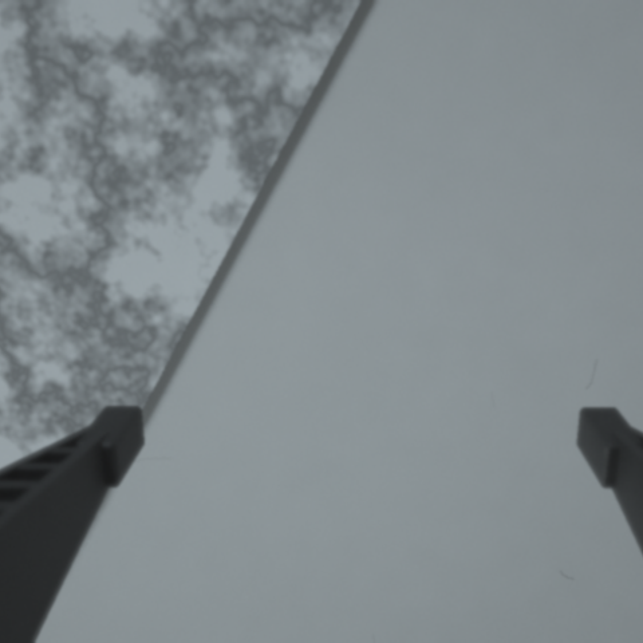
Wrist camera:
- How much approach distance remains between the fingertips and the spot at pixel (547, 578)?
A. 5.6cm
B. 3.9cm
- A. 5.6cm
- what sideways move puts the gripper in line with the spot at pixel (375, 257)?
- 0.3cm to the right.
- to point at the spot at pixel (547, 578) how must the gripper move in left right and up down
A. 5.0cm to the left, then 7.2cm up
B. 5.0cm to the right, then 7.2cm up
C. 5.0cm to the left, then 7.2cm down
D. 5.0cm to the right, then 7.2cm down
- D. 5.0cm to the right, then 7.2cm down
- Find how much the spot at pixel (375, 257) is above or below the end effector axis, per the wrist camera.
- 1.6cm up.
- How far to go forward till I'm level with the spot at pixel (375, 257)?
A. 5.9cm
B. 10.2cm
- A. 5.9cm
